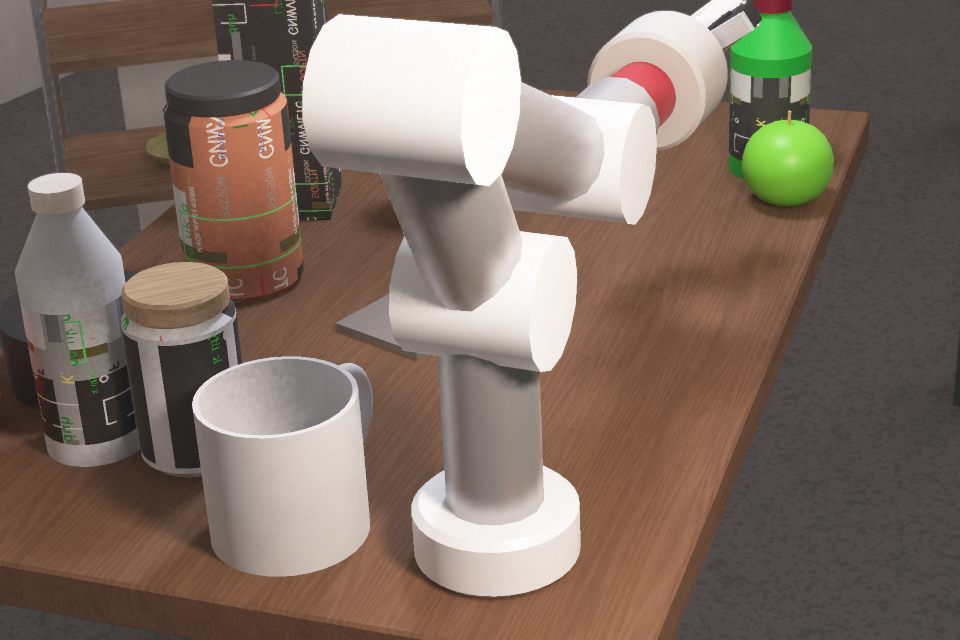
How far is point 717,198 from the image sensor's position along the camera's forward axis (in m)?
1.366

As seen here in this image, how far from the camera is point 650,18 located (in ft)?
3.654

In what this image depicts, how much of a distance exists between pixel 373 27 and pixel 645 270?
535mm

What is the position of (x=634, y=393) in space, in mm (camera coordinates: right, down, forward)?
(96, 46, 1101)

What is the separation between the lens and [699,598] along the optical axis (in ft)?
8.103

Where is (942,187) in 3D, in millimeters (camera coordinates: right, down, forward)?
(968, -277, 3709)

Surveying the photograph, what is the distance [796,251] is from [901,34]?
351.6 cm

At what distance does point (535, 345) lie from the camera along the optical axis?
85.2 cm

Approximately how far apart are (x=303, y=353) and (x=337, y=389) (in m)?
0.200

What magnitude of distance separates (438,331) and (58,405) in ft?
0.947

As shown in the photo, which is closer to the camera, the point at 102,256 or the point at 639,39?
the point at 102,256

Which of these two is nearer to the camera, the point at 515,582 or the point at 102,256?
the point at 515,582

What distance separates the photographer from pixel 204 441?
36.47 inches

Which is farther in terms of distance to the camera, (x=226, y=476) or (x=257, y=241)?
(x=257, y=241)

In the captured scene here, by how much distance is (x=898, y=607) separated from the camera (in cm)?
243.0

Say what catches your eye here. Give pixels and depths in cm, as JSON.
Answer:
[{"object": "mug", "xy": [285, 477], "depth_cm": 91.6}]

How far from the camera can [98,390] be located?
40.65 inches

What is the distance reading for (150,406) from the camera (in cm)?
101.4
